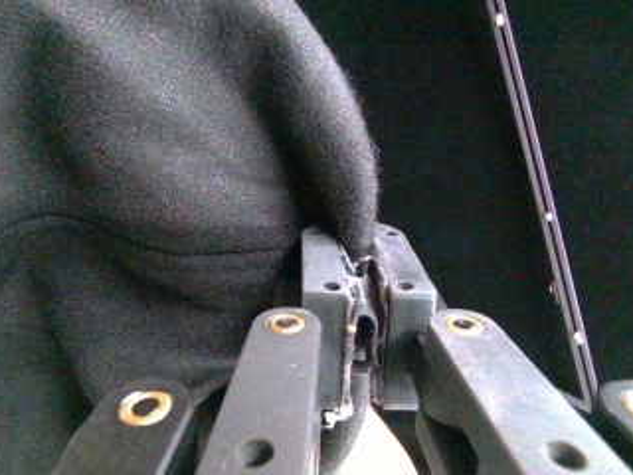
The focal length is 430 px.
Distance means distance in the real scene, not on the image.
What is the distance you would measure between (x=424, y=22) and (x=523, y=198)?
590mm

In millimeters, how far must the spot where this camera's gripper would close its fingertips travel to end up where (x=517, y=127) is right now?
1245

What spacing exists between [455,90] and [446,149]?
17.1cm

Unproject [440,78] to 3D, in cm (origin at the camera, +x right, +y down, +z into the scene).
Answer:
(36.5, -47.0, 126.9)

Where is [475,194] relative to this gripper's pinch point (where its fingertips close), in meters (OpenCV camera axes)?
(0.462, -0.133, 1.160)

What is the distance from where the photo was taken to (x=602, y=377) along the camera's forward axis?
117.4 centimetres

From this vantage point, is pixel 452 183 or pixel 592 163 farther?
pixel 452 183

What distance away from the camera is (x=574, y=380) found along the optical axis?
3.994ft

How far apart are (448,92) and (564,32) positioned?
0.32 meters

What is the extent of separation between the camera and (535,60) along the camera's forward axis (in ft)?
3.73

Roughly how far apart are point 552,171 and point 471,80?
340mm

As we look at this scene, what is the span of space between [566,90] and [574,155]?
170 millimetres

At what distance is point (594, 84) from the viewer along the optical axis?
42.57 inches

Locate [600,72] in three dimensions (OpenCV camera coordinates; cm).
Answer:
(71.0, -41.3, 107.2)

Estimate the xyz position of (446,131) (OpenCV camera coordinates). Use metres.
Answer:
(0.386, -0.316, 1.285)

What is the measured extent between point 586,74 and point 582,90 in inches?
1.51

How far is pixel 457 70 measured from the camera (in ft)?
4.08

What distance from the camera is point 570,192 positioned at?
1.14m

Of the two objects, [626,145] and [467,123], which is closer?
[626,145]

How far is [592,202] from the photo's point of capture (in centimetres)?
112.2

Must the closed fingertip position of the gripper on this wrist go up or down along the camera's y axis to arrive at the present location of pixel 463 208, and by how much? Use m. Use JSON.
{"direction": "up", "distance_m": 0.094}

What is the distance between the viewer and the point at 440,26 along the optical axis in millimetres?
1245

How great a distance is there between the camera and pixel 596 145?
1.10 metres
